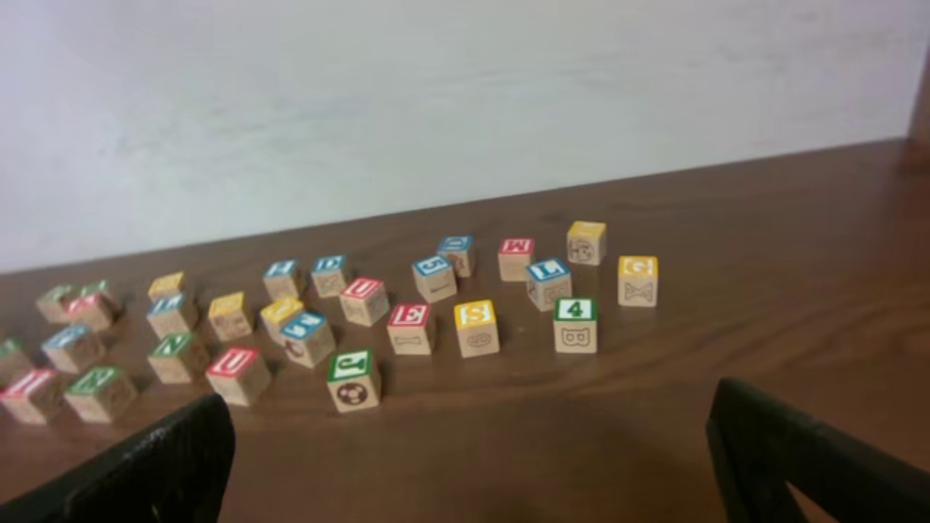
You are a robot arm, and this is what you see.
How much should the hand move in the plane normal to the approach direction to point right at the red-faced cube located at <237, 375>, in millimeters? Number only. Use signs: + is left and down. [165, 150]
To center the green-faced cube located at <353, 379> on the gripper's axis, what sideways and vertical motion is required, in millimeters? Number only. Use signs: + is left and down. [74, 140]
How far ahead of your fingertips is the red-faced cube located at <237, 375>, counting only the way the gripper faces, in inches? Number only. 8.1
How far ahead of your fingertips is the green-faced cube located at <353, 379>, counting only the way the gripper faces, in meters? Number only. 0.189
